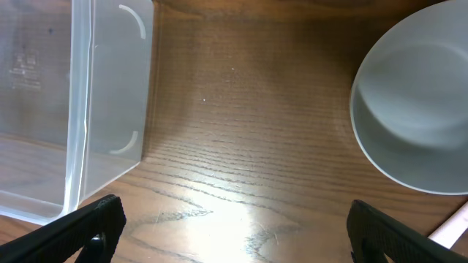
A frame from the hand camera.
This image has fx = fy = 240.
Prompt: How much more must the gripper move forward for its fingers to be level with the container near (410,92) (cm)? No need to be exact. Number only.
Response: 11

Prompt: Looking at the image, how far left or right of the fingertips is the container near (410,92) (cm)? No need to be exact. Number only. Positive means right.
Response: 14

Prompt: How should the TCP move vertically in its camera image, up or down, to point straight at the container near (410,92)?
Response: up

